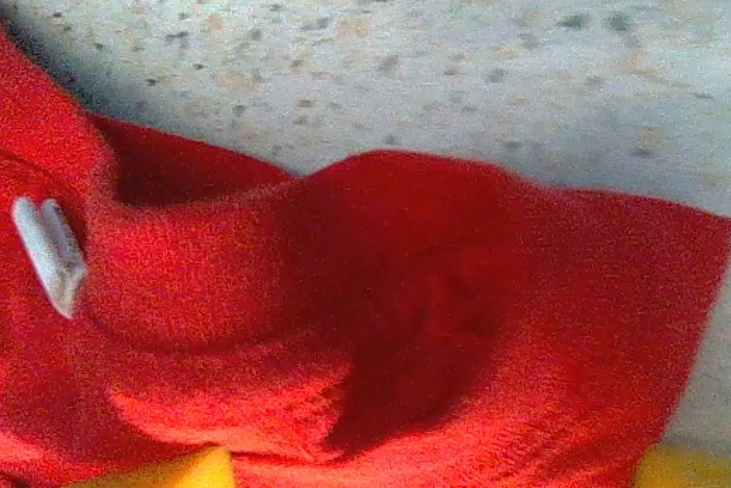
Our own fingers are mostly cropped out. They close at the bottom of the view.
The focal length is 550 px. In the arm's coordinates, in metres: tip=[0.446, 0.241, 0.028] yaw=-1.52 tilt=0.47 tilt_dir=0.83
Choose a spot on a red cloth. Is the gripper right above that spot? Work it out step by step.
Red cloth: pixel (432, 334)
Where the gripper would land: (427, 473)
Error right in the picture ≈ 0.000 m
Error up in the picture ≈ 0.023 m
Picture right, in the arm's axes = (cos(yaw), sin(yaw)) = (cos(-1.52), sin(-1.52)) = (0.051, -0.999)
Picture up, in the arm's axes = (-sin(yaw), cos(yaw)) = (0.999, 0.051)
Move = error right × picture right + error up × picture up = 0.000 × (0.051, -0.999) + 0.023 × (0.999, 0.051) = (0.023, 0.001) m
Goal = tip + move = (0.446, 0.241) + (0.023, 0.001) = (0.469, 0.242) m
Distance to move = √(0.023² + 0.001²) = 0.023 m
Lined up (within 0.02 m)? 0.023 ≥ 0.02, so no
